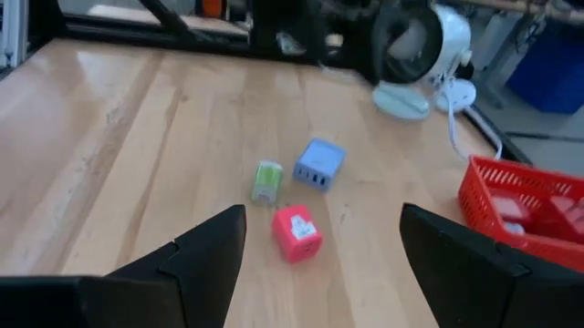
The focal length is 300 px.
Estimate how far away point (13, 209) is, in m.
0.258
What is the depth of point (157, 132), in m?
0.360
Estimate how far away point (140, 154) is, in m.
0.329
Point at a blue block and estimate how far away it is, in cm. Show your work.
Location: (318, 164)
Opposite edges: (301, 155), (336, 172)
Size in the image = √((336 − 301)² + (172 − 155)²) = 39 px
True size ≈ 4.3 cm
Distance = focal length × true size ÷ size in the image = 300 × 4.3 ÷ 39 = 33.1 cm
